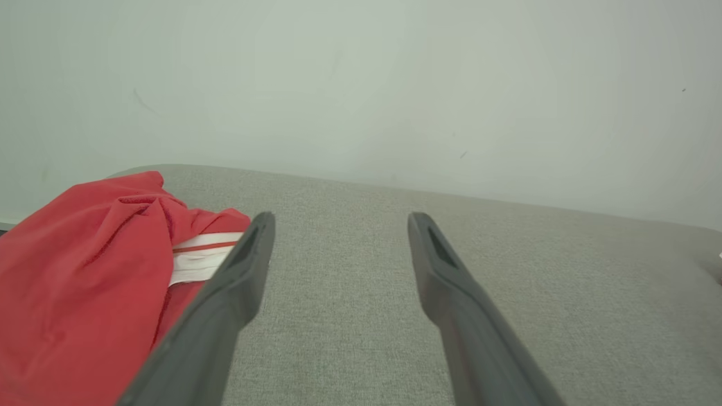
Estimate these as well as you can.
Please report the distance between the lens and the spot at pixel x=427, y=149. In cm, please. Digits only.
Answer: 60.5
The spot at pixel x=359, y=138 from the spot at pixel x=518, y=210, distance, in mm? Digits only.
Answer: 268
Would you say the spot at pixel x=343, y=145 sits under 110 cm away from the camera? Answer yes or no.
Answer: yes
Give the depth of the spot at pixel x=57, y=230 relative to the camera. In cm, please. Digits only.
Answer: 20.8
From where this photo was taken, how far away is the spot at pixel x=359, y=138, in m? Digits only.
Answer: 0.578
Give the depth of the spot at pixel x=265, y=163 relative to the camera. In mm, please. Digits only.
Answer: 581
